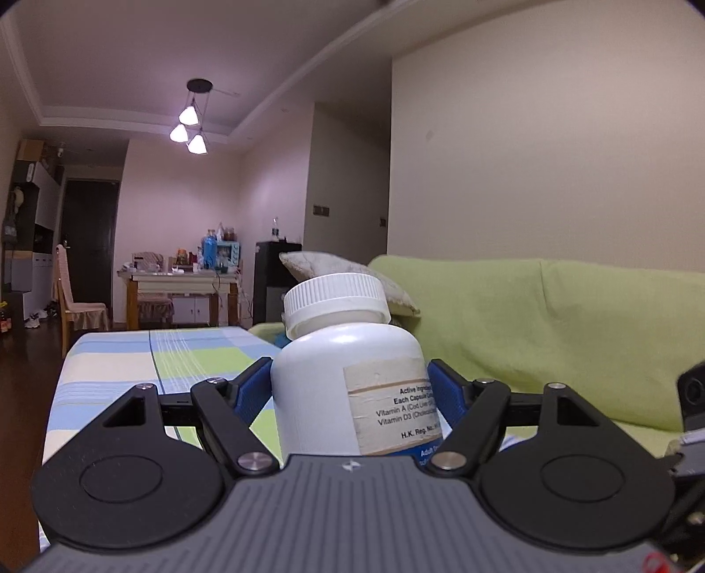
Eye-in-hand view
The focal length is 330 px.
1. Please identify which of the green sofa seen at 551,326 and the white bottle seen at 335,379 is nearest the camera.
a: the white bottle b: the green sofa
a
2. Given 2 meters, is the surface at 231,143 nearer the camera than that?
a: Yes b: No
b
3. What's the distance between the green sofa seen at 551,326 and the surface at 362,138?
a: 2.92 meters b: 6.11 meters c: 1.40 meters d: 12.77 meters
a
4. Does the gap between the lens and the surface at 461,348 exceed 0.5 meters?
a: No b: Yes
b
